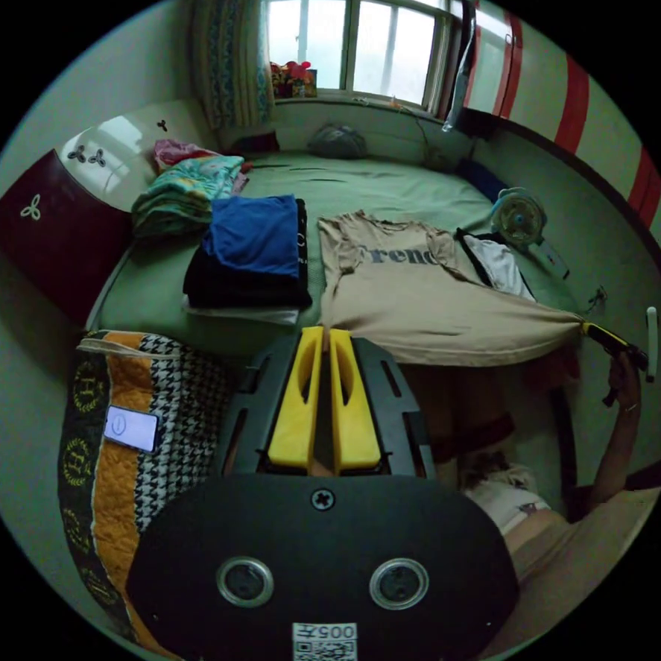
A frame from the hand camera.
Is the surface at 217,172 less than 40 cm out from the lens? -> nope
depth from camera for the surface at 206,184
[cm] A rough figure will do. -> 77 cm
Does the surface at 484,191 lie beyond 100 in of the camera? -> nope
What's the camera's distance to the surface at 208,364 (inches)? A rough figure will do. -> 27 in
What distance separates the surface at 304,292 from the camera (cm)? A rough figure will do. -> 66 cm
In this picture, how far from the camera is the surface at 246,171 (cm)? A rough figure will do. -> 130 cm
